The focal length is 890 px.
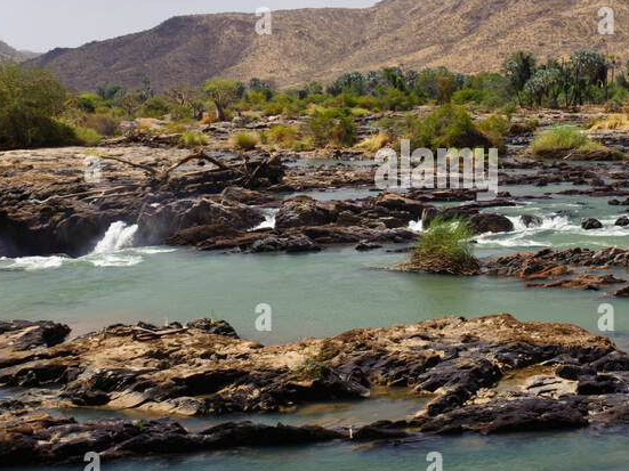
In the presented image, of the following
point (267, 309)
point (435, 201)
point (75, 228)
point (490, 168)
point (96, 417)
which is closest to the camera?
point (96, 417)

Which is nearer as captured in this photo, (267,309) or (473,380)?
(473,380)

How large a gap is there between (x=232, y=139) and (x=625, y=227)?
38.2 m

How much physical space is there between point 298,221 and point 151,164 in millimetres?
14555

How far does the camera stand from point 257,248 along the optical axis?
25.3 meters

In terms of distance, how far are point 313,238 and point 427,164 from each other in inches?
825

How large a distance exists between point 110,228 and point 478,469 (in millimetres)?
19800

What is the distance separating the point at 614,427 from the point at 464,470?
82.7 inches

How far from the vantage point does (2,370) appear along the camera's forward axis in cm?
1354

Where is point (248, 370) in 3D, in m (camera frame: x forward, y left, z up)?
(12.54, 0.88, -1.86)

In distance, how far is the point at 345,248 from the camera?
2548 centimetres

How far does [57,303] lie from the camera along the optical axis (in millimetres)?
19449

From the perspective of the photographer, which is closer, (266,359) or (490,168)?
(266,359)

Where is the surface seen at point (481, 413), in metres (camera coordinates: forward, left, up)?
(10.75, -2.06, -2.19)

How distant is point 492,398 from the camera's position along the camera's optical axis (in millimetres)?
11209

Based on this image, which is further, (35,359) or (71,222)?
(71,222)

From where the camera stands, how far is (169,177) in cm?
3371

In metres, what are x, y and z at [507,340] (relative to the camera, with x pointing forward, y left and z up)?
(12.97, -2.88, -1.57)

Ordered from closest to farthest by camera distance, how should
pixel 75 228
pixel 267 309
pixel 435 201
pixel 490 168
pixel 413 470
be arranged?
pixel 413 470
pixel 267 309
pixel 75 228
pixel 435 201
pixel 490 168

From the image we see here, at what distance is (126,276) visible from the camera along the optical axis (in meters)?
22.6

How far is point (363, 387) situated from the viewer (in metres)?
12.4

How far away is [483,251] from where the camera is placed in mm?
23770

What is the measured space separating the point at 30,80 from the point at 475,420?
4274 cm
